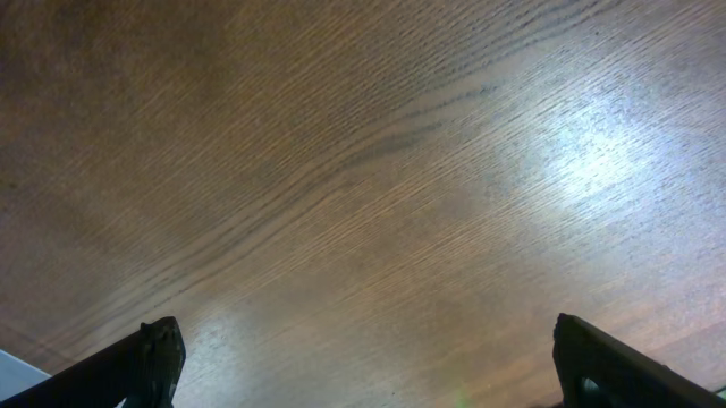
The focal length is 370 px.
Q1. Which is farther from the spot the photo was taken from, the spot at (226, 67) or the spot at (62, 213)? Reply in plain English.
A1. The spot at (62, 213) is farther.

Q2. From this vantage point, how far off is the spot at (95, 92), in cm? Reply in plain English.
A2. The depth is 19.1 cm.

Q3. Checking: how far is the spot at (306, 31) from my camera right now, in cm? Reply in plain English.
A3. Approximately 18.1 cm.

